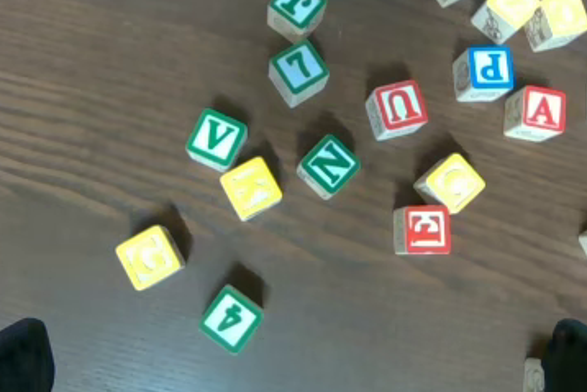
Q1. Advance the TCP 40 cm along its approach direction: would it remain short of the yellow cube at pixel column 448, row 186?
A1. no

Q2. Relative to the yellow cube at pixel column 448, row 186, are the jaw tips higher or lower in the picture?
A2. The jaw tips are lower in the picture.

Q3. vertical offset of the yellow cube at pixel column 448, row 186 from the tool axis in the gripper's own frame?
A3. The gripper's vertical error to the yellow cube at pixel column 448, row 186, expressed in its own frame, is 9.3 cm down.

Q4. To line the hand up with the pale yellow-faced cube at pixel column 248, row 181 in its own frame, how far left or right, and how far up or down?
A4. The sideways and vertical offset from the gripper's axis to the pale yellow-faced cube at pixel column 248, row 181 is 2.9 cm left and 8.6 cm down.

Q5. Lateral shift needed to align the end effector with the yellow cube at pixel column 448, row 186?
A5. Roughly 10.0 cm right for the yellow cube at pixel column 448, row 186.

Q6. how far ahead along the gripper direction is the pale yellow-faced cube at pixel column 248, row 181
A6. 22.5 cm or so.

